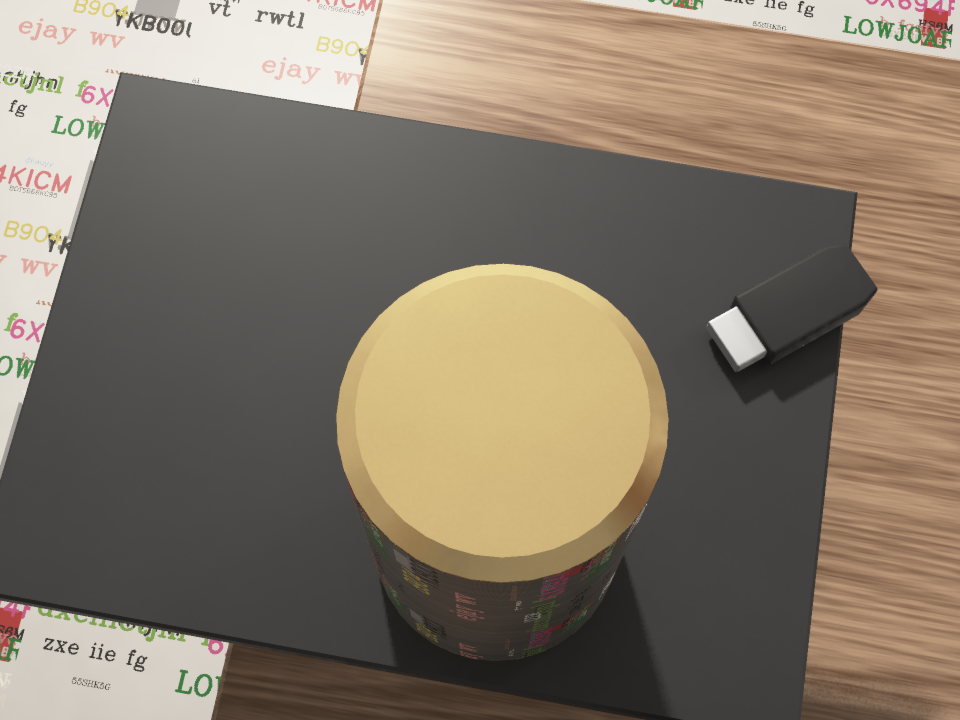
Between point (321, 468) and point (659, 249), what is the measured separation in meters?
0.117

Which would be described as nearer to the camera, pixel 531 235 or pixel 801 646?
pixel 801 646

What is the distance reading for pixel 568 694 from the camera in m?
0.393

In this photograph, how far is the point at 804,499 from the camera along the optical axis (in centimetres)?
41.0

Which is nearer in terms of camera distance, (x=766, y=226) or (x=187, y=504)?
(x=187, y=504)

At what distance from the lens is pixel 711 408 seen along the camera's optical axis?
41.9cm

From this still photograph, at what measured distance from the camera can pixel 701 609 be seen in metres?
0.400

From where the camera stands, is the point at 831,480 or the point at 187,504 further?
the point at 831,480

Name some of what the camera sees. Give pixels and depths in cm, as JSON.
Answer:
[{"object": "plug", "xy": [793, 307], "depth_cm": 41.8}]

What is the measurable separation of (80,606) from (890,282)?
332 millimetres

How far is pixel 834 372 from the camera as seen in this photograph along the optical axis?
422mm

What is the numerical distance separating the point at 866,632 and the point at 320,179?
0.836 ft

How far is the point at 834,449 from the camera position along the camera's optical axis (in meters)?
0.551

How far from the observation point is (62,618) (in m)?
1.213

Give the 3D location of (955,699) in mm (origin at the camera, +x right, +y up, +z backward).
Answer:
(167, -120, -522)

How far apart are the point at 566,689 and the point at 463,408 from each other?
0.431 feet

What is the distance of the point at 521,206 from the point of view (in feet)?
1.440

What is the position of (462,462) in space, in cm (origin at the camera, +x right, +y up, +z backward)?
(-0.3, -2.0, -28.7)
